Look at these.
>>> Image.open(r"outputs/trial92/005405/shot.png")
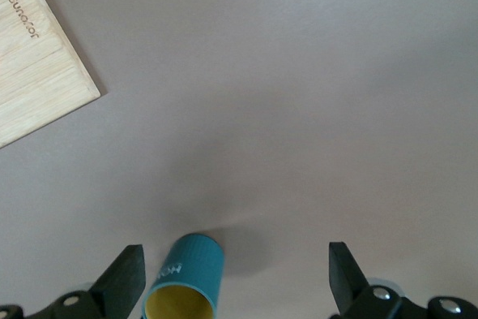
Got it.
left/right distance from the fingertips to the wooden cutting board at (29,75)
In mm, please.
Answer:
Left by 255 mm
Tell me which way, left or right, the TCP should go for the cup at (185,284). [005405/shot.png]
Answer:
Left
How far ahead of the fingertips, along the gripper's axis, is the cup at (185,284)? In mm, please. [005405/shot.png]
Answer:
Approx. 139 mm
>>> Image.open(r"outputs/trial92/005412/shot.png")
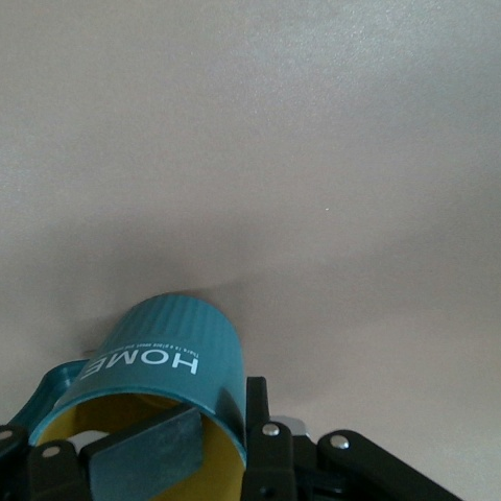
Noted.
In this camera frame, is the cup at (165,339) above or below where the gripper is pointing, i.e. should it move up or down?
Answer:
Up
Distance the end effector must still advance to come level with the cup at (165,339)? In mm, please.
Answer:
Approx. 5 mm
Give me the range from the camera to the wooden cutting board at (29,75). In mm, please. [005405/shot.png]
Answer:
Approx. 365 mm
